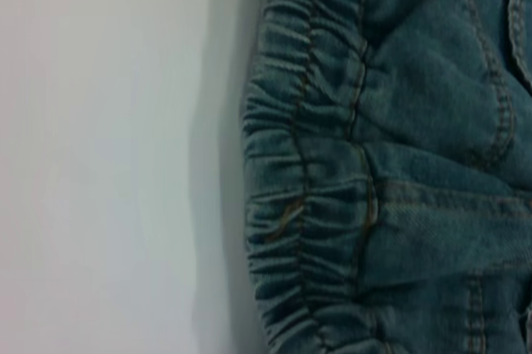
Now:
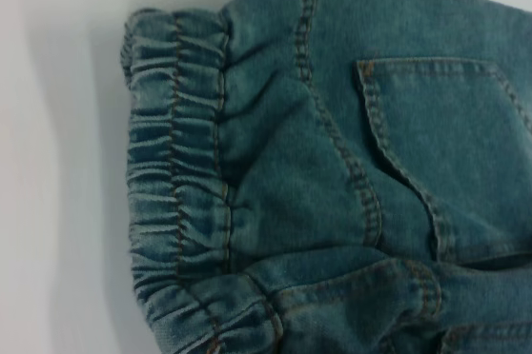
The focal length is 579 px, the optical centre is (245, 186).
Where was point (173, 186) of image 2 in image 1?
[309, 26]
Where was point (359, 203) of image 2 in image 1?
[495, 97]
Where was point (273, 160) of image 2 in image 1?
[416, 29]
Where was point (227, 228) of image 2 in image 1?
[358, 86]
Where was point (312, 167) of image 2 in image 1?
[454, 47]
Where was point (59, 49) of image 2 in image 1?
out of view
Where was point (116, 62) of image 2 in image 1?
out of view
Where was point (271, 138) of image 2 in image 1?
[417, 6]
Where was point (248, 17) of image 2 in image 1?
out of view
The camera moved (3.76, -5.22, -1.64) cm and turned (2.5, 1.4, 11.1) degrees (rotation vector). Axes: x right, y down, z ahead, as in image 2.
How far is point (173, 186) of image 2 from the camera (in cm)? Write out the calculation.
Same point in image 1: (309, 26)
Lens distortion: small
Corrected for the turn = (309, 26) rotated by (-2.5, -1.4, -11.1) degrees = (265, 45)
Shift in y = 45 - 186 = -141 px
Pixels from centre = 45 - 186 = -141 px
Depth = (focal length * move down - pixels from centre * move ahead) / shift = (579 * (-5.22) - (-141) * (-1.64)) / (-141) = (-3022.38 - 231.24) / (-141) = -3253.62 / (-141) = 23.1 cm
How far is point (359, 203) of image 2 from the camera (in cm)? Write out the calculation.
Same point in image 1: (495, 97)
Lens distortion: small
Corrected for the turn = (495, 97) rotated by (-2.5, -1.4, -11.1) degrees = (458, 79)
Shift in y = 79 - 203 = -124 px
Pixels from centre = 79 - 186 = -107 px
Depth = (focal length * move down - pixels from centre * move ahead) / shift = (579 * (-5.22) - (-107) * (-1.64)) / (-124) = (-3022.38 - 175.48) / (-124) = -3197.86 / (-124) = 25.8 cm
